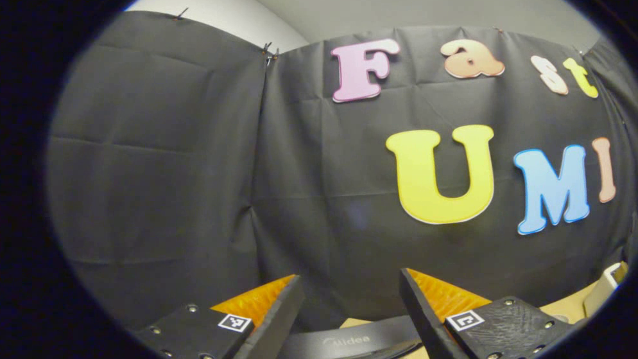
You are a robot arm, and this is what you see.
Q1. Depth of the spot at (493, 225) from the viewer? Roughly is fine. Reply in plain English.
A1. It's about 430 mm away.

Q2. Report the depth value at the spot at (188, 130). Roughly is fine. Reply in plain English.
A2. I'd estimate 611 mm.

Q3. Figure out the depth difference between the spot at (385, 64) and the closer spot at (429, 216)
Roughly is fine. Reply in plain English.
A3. 144 mm.

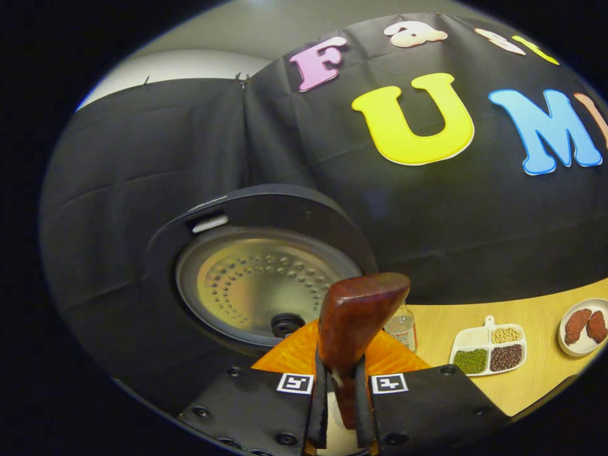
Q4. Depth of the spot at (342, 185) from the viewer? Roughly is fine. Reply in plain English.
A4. It's about 550 mm away.

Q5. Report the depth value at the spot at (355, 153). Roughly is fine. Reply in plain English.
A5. I'd estimate 506 mm.

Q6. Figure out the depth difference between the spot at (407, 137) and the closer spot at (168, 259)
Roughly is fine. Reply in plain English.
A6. 265 mm.

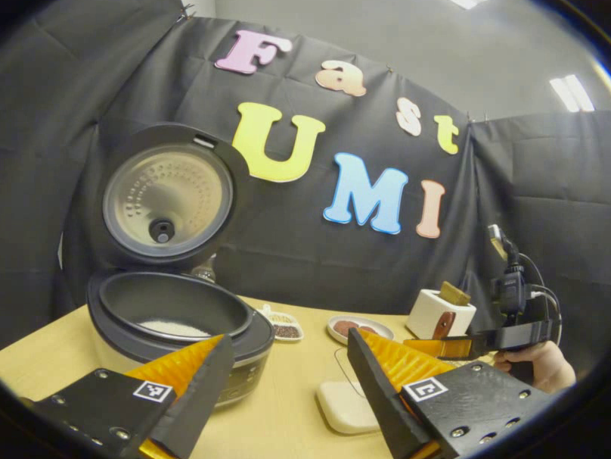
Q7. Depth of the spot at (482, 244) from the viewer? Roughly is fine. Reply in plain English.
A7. It's about 1170 mm away.

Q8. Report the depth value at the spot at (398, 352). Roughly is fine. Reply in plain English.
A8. I'd estimate 112 mm.

